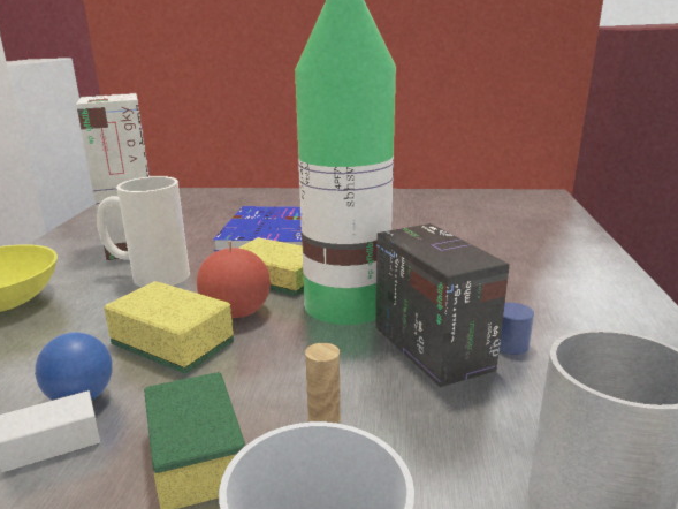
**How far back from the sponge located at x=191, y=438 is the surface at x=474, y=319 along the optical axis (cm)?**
10 cm

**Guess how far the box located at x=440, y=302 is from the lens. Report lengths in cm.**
43 cm

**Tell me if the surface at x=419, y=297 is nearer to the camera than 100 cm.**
Yes

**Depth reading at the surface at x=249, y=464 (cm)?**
26 cm

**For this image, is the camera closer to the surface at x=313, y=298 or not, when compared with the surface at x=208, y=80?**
Yes

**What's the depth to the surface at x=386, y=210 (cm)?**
53 cm

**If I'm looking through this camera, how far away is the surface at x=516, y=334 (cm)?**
49 cm

